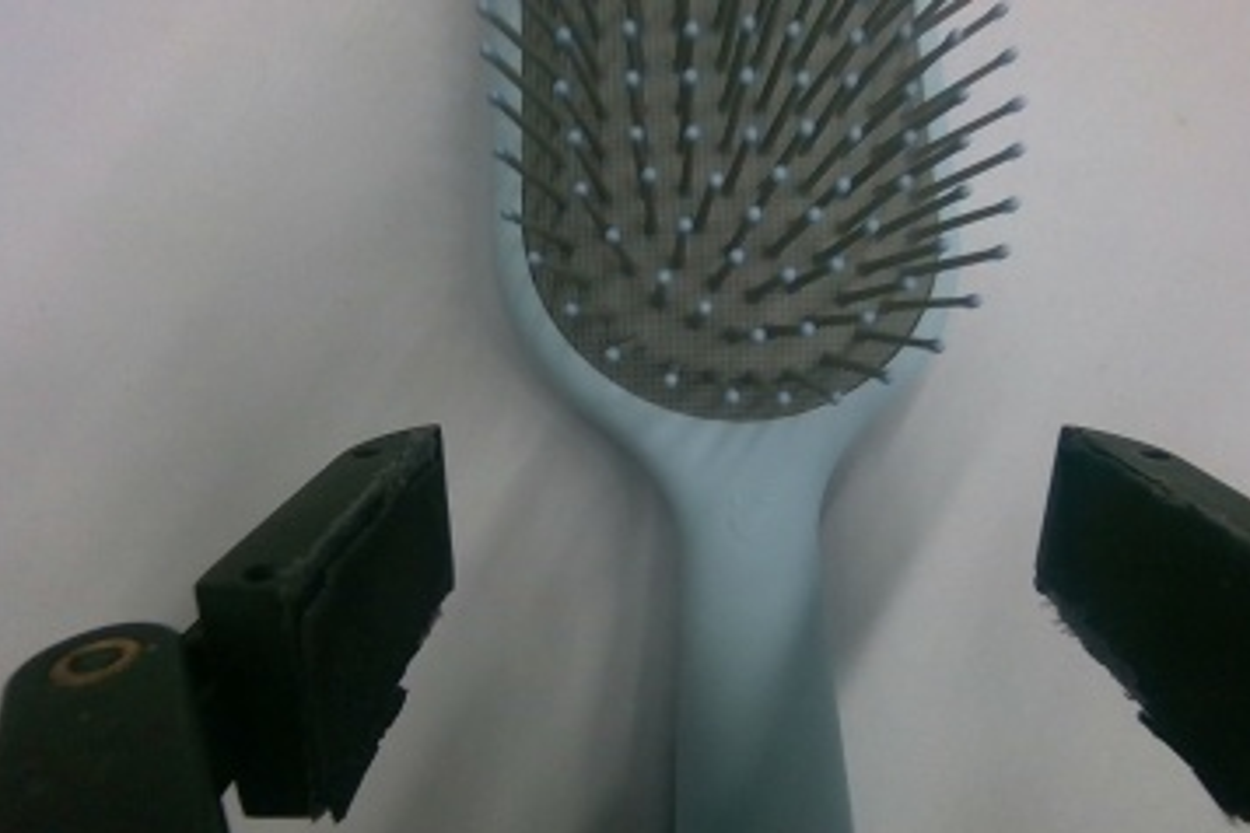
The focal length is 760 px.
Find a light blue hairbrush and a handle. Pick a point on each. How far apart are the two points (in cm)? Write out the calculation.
Light blue hairbrush: at (733, 131), depth ≈ 9.4 cm
Handle: at (758, 785), depth ≈ 8.9 cm
Difference across the image ≈ 7.9 cm
Depth difference = 9.4 − 8.9 = 0.5 cm
Distance = √(difference across the image² + depth difference²) = √(7.9² + 0.5²) = 7.9 cm
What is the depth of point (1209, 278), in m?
0.14
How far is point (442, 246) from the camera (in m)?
0.13
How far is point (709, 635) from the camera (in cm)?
9.7
